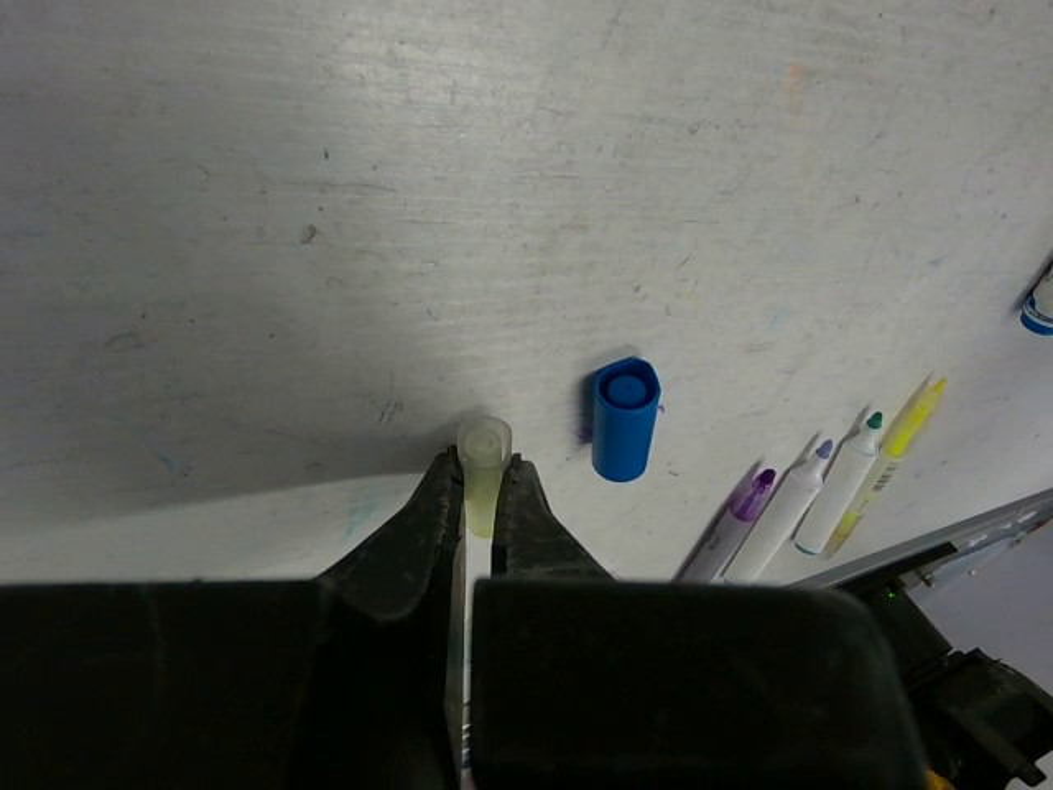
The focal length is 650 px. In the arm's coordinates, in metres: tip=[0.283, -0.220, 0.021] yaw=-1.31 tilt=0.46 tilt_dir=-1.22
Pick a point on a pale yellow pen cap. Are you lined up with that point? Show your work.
Pale yellow pen cap: at (486, 450)
Going straight down, the gripper lands at: (477, 450)
Error right in the image: about -0.002 m
Error up in the image: about 0.012 m
Image right, in the arm's axes = (cos(yaw), sin(yaw)) = (cos(-1.31), sin(-1.31)) = (0.258, -0.966)
Image up, in the arm's axes = (-sin(yaw), cos(yaw)) = (0.966, 0.258)
Move = error right * image right + error up * image up = -0.002 * (0.258, -0.966) + 0.012 * (0.966, 0.258) = (0.011, 0.005) m
New position = tip + move = (0.283, -0.220) + (0.011, 0.005) = (0.294, -0.215) m
Distance to move = sqrt(0.011^2 + 0.005^2) = 0.012 m
Lined up (within 0.02 m)? 0.012 < 0.02, so yes
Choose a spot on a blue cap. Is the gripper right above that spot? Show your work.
Blue cap: at (624, 420)
Going straight down, the gripper lands at: (477, 450)
Error right in the image: about 0.030 m
Error up in the image: about 0.009 m
Image right, in the arm's axes = (cos(yaw), sin(yaw)) = (cos(-1.31), sin(-1.31)) = (0.258, -0.966)
Image up, in the arm's axes = (-sin(yaw), cos(yaw)) = (0.966, 0.258)
Move = error right * image right + error up * image up = 0.030 * (0.258, -0.966) + 0.009 * (0.966, 0.258) = (0.016, -0.027) m
New position = tip + move = (0.283, -0.220) + (0.016, -0.027) = (0.299, -0.247) m
Distance to move = sqrt(0.016^2 + (-0.027)^2) = 0.031 m
Lined up (within 0.02 m)? 0.031 >= 0.02, so no
